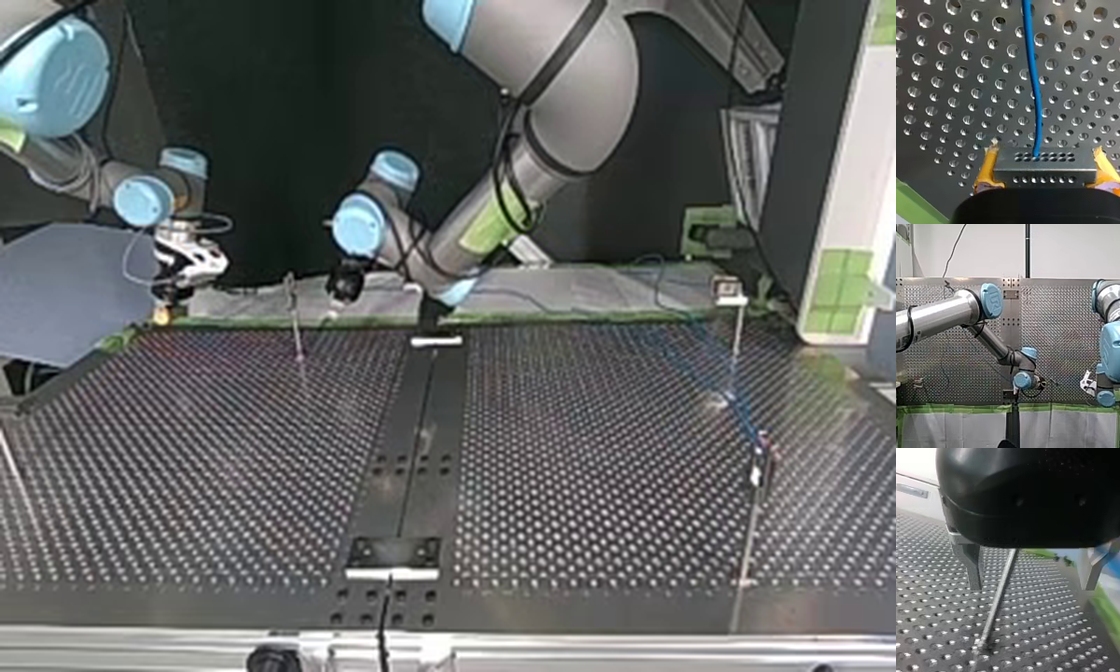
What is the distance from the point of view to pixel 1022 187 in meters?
0.112

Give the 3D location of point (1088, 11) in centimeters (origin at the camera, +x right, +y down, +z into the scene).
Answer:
(5.0, -6.3, 17.4)

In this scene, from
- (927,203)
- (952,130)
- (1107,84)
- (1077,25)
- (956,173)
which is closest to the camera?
(1077,25)

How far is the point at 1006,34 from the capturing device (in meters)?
0.185

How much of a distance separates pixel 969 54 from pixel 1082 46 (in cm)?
7.7

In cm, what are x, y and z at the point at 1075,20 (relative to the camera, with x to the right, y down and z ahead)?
(4.3, -5.9, 17.8)

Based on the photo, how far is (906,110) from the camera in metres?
0.227

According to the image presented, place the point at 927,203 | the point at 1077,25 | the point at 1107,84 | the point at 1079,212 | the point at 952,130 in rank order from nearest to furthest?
the point at 1079,212
the point at 1077,25
the point at 1107,84
the point at 952,130
the point at 927,203

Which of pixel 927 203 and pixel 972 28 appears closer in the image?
pixel 972 28

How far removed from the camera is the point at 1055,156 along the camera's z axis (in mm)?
120

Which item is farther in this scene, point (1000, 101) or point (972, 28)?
point (1000, 101)

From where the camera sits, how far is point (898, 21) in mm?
182

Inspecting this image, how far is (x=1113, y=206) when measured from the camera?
0.245 ft

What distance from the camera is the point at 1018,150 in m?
0.124

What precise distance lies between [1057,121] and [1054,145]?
0.093 ft

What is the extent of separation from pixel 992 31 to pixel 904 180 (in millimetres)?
179

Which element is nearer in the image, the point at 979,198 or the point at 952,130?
the point at 979,198

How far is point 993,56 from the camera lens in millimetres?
196

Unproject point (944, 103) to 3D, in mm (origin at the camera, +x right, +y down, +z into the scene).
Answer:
(-48, -7, 222)

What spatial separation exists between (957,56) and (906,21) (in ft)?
0.117

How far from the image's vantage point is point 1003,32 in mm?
185

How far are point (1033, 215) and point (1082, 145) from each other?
186mm
